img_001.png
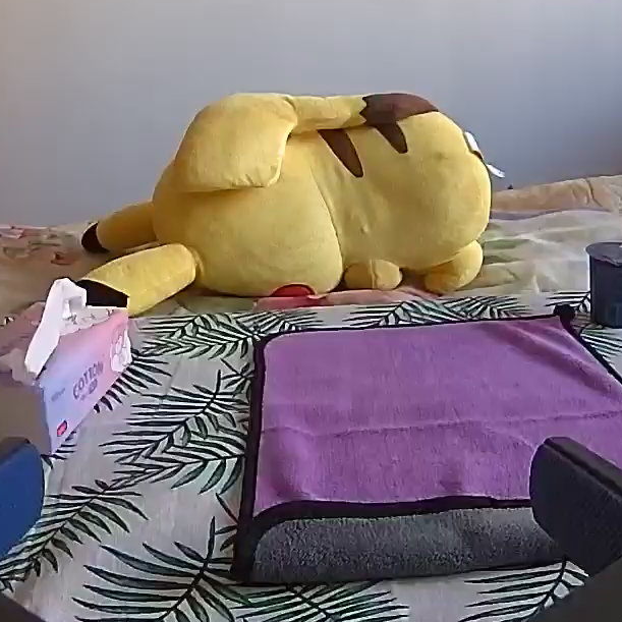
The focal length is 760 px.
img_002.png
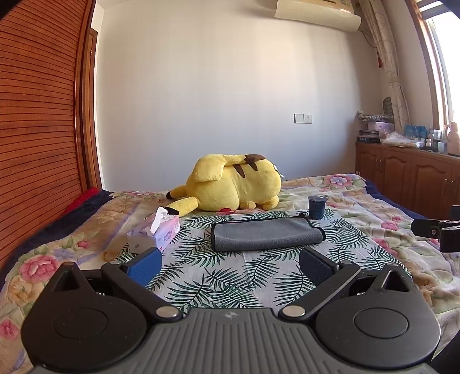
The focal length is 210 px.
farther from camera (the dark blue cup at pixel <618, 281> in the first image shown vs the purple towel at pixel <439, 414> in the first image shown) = the dark blue cup
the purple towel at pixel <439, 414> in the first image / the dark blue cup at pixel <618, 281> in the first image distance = 241 mm
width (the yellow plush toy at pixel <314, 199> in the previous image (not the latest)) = 213 mm
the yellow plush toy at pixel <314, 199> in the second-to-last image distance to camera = 807 mm
